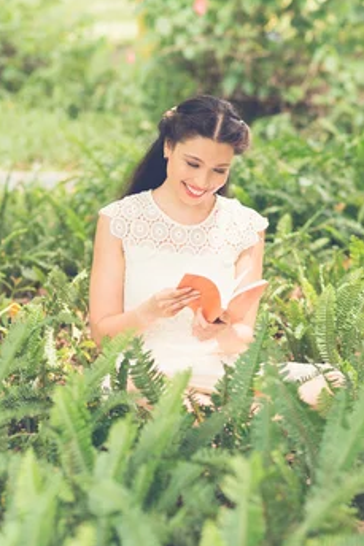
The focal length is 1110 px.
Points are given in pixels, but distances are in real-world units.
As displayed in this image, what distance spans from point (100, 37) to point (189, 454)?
6837mm

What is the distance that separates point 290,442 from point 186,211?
109cm

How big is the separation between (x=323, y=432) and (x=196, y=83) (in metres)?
5.31

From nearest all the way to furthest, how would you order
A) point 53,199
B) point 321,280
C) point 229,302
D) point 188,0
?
point 229,302
point 321,280
point 53,199
point 188,0

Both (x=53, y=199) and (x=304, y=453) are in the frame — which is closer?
(x=304, y=453)

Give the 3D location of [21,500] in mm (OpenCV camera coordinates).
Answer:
(-289, 410, 1983)

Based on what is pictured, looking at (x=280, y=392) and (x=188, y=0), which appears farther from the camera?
(x=188, y=0)

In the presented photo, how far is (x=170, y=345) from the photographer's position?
3.33 meters

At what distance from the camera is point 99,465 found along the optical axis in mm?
2131

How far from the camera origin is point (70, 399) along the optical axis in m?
2.32

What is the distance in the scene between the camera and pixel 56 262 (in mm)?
4457

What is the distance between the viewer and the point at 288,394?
2.48 meters

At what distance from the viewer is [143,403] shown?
2.81 metres

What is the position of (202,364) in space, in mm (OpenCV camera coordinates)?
(61, 269, 3272)

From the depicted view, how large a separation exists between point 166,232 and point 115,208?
0.17m

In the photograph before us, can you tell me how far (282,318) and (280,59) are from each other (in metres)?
3.86

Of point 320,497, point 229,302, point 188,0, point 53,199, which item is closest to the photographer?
point 320,497

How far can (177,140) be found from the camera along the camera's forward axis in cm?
324

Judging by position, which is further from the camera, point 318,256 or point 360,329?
point 318,256

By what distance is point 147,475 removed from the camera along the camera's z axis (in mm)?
2168

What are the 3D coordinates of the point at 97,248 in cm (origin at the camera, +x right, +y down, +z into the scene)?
(-25, -7, 335)

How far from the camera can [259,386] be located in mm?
2599

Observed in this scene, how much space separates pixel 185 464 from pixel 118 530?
0.96 ft
